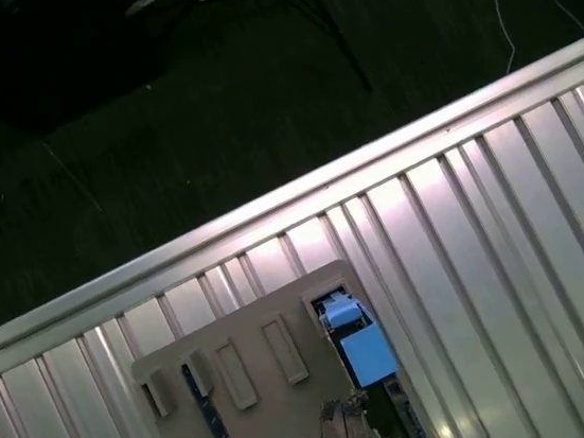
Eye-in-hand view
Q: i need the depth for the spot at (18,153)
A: roughly 119.6 cm
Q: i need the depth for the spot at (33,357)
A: roughly 36.2 cm
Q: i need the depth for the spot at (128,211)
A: roughly 116.5 cm
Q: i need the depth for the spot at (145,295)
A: roughly 36.3 cm
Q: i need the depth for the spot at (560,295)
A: roughly 35.1 cm
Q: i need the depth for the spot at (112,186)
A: roughly 117.5 cm
